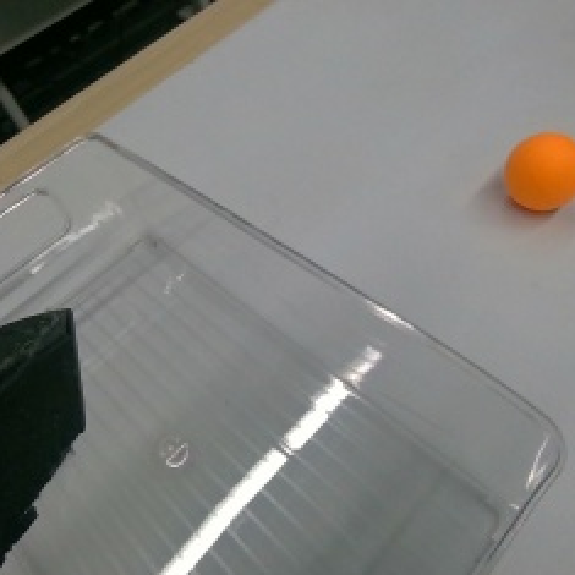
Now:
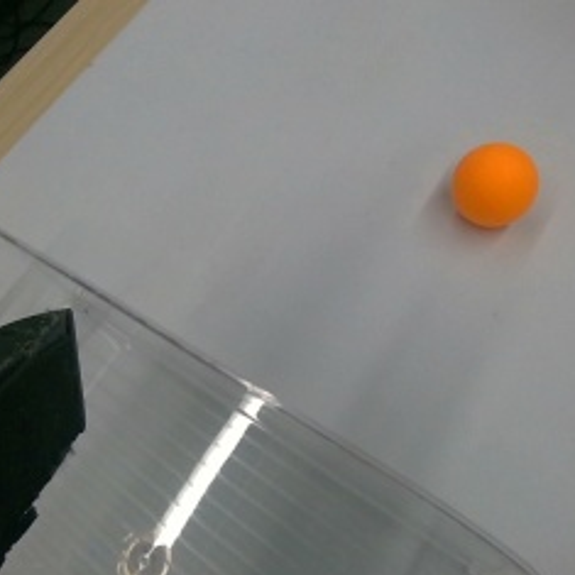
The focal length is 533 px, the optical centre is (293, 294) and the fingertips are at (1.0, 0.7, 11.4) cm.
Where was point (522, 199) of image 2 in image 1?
[571, 185]
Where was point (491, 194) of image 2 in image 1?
[541, 179]
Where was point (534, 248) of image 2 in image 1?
out of view
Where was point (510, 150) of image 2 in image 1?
[561, 139]
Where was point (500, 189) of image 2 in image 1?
[550, 175]
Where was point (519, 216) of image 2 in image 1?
[568, 201]
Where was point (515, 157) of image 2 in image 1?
[566, 146]
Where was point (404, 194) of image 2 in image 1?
[460, 182]
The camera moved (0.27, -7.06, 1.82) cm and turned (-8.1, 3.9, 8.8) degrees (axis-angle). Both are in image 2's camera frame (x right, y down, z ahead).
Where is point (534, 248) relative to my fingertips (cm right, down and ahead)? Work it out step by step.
Match in image 1: out of view, so can't triangulate
Depth ~ 26.7 cm
Right of the camera = (x - centre x) * depth / focal length = (534 - 293) * 26.7 / 533 = 12.1 cm
Down from the camera = (y - centre y) * depth / focal length = (248 - 294) * 26.7 / 533 = -2.3 cm
Offset = (right, down, depth) - fingertips = (12.1, -2.3, 26.7) - (1.0, 0.7, 11.4) = (11.1, -3.0, 15.3) cm
Would the fingertips close on that exact spot? no
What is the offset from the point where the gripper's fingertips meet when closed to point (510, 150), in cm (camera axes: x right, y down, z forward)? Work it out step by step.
Match in image 1: (561, 139)
Lens distortion: small
Without the rotation = (561, 139) rotated by (8.1, -3.9, -8.8) degrees = (498, 21)
Shift in y = 21 - 150 = -129 px
Pixels from centre = 21 - 294 = -273 px
Depth = (focal length * move down - pixels from centre * move ahead) / shift = (533 * (-7.06) - (-273) * 1.82) / (-129) = (-3762.98 - (-496.86)) / (-129) = -3266.12 / (-129) = 25.3 cm
Right of the camera = (x - centre x) * depth / focal length = (510 - 293) * 25.3 / 533 = 10.3 cm
Down from the camera = (y - centre y) * depth / focal length = (150 - 294) * 25.3 / 533 = -6.8 cm
Offset = (right, down, depth) - fingertips = (10.3, -6.8, 25.3) - (1.0, 0.7, 11.4) = (9.3, -7.5, 13.9) cm
Would the fingertips close on that exact spot? no
